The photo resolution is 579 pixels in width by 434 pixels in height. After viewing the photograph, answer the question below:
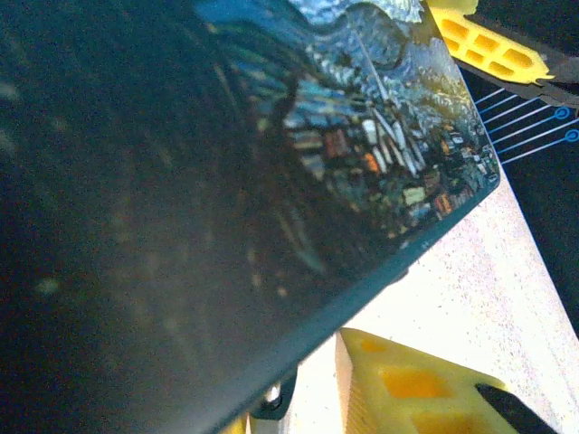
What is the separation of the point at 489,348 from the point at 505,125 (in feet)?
1.47

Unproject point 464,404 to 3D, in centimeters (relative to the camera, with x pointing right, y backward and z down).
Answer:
(2.9, -5.7, 3.1)

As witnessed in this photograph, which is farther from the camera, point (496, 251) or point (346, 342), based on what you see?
point (496, 251)

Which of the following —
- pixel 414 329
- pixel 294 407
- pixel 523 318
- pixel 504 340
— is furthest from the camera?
pixel 523 318

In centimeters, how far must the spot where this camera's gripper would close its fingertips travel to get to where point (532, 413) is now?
5.3

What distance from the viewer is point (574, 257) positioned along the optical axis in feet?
1.72

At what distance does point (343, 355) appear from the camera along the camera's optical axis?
81mm

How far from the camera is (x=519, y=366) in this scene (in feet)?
0.93

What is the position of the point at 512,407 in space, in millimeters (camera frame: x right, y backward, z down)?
(36, -57, 31)

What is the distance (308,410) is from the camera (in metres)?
0.12

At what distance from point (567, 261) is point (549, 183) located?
0.12m

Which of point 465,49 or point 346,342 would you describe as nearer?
point 346,342

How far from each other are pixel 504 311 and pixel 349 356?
0.29m

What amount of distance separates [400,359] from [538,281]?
0.46m

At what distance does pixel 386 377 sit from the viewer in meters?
0.07

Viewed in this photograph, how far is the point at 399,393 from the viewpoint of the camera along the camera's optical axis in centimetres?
7.1

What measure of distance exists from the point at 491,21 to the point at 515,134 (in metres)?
0.55

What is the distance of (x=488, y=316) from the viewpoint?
0.27 m

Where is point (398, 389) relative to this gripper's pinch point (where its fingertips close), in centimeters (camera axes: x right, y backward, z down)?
(2.1, 2.2, 0.1)

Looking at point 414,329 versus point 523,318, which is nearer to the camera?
point 414,329

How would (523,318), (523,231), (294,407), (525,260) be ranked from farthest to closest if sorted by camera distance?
(523,231), (525,260), (523,318), (294,407)

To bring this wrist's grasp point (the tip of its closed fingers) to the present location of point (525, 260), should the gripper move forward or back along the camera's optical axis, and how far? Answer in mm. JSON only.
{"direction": "forward", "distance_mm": 326}

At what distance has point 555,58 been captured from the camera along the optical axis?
0.346 feet

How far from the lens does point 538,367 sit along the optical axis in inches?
12.40

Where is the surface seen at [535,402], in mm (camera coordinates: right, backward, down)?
(195, -277, 148)

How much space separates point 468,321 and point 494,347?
0.04m

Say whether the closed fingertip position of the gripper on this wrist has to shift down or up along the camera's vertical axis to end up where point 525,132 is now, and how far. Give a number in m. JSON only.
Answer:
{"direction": "up", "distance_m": 0.166}
